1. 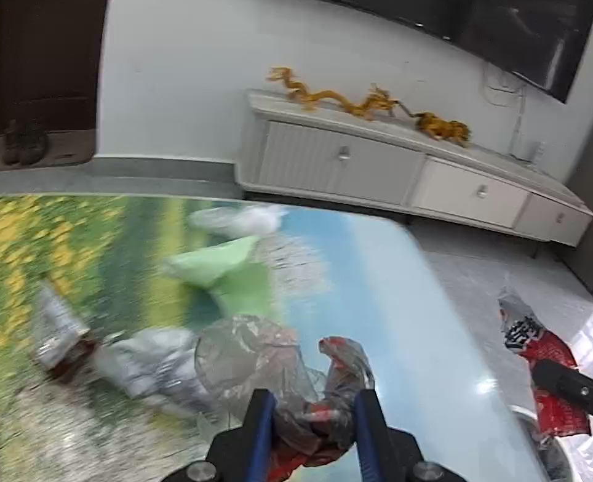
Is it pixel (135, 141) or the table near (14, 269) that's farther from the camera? pixel (135, 141)
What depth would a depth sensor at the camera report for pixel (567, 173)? 1.81 metres
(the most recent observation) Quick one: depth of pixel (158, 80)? 1.29 metres
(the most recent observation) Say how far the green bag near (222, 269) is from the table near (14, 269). 0.21 metres
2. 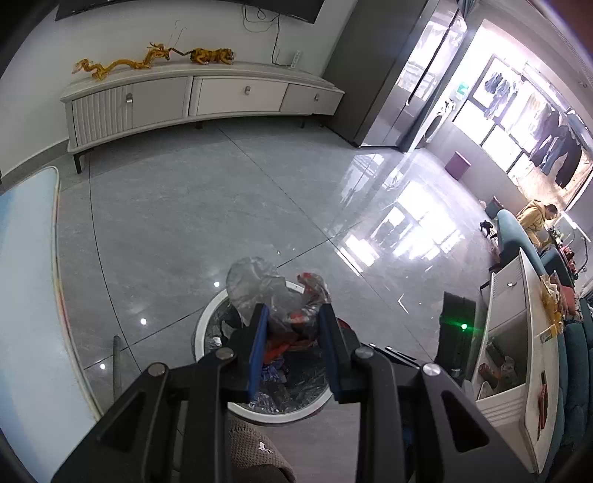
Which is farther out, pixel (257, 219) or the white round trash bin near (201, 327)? pixel (257, 219)
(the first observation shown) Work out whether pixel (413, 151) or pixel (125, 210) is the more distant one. pixel (413, 151)
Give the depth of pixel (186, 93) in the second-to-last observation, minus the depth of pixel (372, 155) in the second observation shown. -0.35 metres
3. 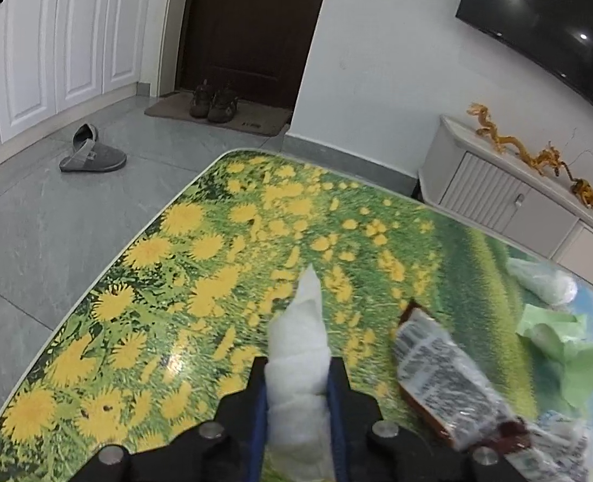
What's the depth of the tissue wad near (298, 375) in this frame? 0.10 metres
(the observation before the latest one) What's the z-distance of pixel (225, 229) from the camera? 0.77 metres
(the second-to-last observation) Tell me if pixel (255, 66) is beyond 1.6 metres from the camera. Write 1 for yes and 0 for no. 0
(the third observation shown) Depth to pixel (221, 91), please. 1.63 metres
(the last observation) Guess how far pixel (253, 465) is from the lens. 0.06 metres
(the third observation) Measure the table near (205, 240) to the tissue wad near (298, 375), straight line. 0.15 metres
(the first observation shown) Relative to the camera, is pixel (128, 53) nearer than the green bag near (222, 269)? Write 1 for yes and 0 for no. 0
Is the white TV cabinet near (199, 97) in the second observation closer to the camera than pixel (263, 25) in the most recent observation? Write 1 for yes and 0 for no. 1
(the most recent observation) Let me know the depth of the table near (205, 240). 0.23 metres
